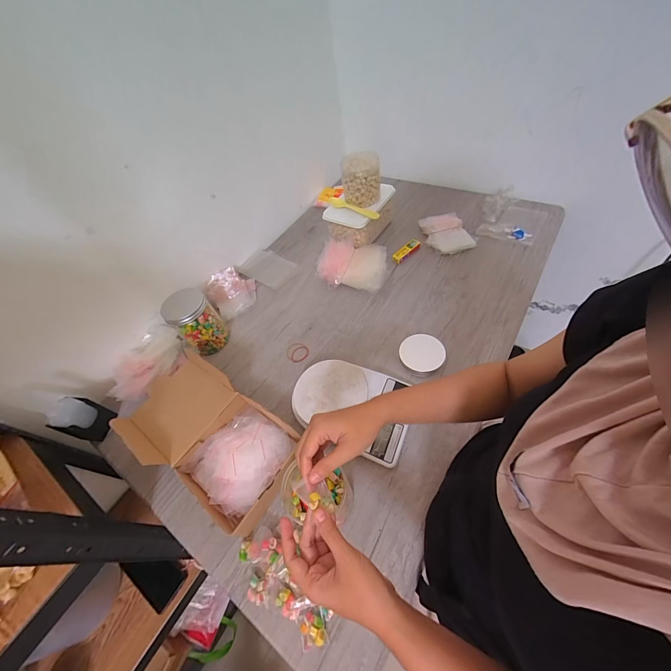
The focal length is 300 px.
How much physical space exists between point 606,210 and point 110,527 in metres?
1.430

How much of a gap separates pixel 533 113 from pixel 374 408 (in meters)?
0.863

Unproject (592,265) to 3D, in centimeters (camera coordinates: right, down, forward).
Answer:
(86.2, -23.4, 100.0)

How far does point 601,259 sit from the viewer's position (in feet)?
3.237

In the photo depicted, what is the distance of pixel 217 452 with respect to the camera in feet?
1.688

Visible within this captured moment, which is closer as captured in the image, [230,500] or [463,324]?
[230,500]

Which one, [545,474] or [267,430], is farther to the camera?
[267,430]

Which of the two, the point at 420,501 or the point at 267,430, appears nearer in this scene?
the point at 420,501

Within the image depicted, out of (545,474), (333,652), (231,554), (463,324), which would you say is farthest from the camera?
(463,324)

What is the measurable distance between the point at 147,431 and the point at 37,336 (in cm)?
27.0

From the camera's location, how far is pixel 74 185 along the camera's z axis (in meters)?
0.560

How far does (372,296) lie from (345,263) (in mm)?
127

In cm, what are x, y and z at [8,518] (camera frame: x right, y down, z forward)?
(-36.1, 20.2, 32.9)

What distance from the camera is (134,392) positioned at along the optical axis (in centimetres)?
61.5

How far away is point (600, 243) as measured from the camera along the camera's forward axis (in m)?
0.963

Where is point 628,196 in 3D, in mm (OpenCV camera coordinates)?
(863, -410, 879)

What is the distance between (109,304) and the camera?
0.618 meters

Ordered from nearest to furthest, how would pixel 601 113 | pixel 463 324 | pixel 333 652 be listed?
pixel 333 652
pixel 463 324
pixel 601 113

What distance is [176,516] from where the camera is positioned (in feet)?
1.663

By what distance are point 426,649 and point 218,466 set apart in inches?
14.39

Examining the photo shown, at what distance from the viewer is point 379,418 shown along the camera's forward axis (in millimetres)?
348

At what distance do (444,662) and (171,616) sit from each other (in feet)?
2.307

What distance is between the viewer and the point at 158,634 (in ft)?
2.109
